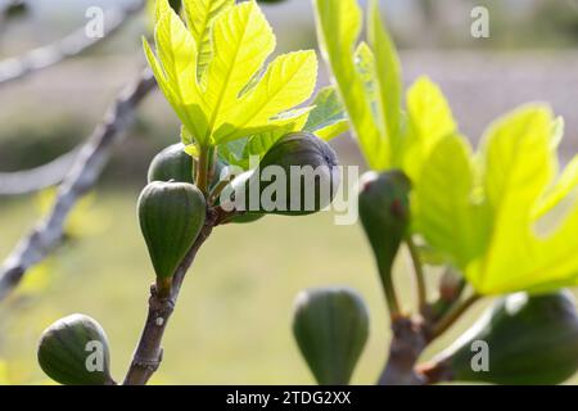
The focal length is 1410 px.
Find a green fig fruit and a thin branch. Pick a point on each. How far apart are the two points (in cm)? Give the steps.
Green fig fruit: pixel (384, 217), depth ≈ 60.7 cm
Thin branch: pixel (161, 316), depth ≈ 61.5 cm
Difference across the image ≈ 10.6 cm
Depth difference = 61.5 − 60.7 = 0.8 cm
Distance = √(difference across the image² + depth difference²) = √(10.6² + 0.8²) = 10.6 cm
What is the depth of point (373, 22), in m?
0.574
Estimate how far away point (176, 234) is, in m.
0.609
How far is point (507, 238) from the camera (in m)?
0.572
